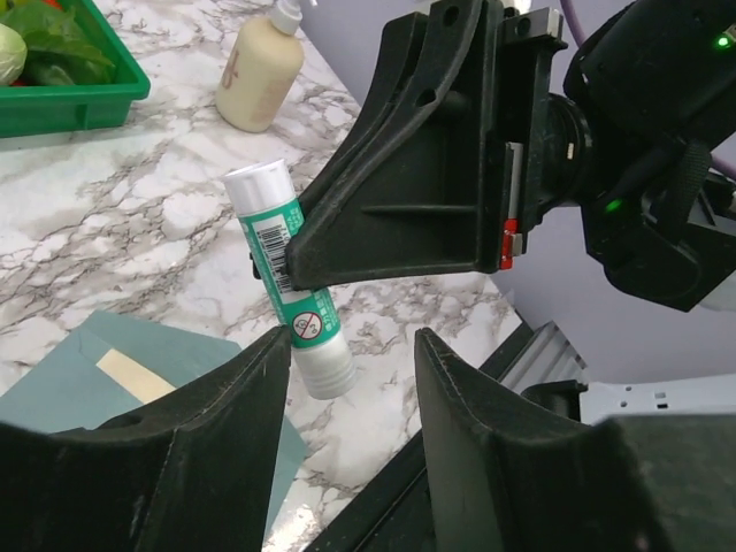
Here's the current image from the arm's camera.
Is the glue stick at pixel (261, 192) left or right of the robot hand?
Left.
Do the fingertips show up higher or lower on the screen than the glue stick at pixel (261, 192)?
Lower.
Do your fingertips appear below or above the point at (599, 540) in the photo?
Above.
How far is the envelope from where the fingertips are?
29.5 cm.
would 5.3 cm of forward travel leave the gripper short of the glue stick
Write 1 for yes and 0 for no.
0
